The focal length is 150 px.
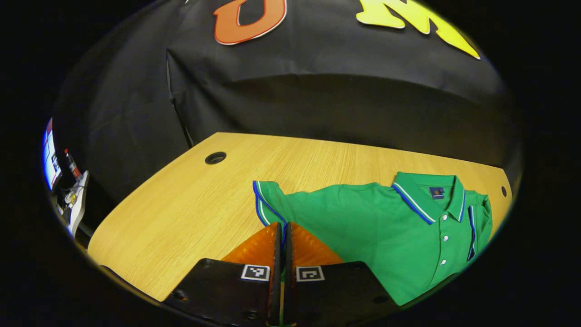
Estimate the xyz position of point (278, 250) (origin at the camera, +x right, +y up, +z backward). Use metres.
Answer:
(-0.007, -0.069, -0.090)

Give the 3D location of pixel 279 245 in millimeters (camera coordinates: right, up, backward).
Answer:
(-7, -69, -97)

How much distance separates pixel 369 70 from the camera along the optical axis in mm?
214

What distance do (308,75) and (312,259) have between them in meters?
0.367

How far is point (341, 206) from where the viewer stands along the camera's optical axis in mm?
206

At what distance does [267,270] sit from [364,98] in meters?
0.362

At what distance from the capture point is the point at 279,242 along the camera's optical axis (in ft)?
0.331

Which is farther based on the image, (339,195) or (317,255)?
(339,195)

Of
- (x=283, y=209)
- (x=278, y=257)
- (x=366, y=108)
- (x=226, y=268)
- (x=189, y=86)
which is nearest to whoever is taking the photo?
(x=226, y=268)

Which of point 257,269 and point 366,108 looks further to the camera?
point 366,108

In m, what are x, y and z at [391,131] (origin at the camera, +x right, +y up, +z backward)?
(0.249, 0.097, -0.283)

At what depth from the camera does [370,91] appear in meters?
0.246

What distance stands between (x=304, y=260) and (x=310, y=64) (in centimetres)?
37.7

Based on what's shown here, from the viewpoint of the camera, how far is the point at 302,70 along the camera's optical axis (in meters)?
0.269

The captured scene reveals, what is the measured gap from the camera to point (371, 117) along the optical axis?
28.4 cm

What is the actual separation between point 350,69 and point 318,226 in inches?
13.81

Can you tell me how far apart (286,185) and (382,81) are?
33.2 cm

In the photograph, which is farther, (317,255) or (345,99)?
(345,99)

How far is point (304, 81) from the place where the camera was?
0.288 metres

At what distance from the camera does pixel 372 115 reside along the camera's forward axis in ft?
0.916

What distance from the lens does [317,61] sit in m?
0.242

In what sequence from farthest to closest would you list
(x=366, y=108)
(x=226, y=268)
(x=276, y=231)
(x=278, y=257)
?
(x=366, y=108)
(x=276, y=231)
(x=278, y=257)
(x=226, y=268)

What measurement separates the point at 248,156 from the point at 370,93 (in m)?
0.344
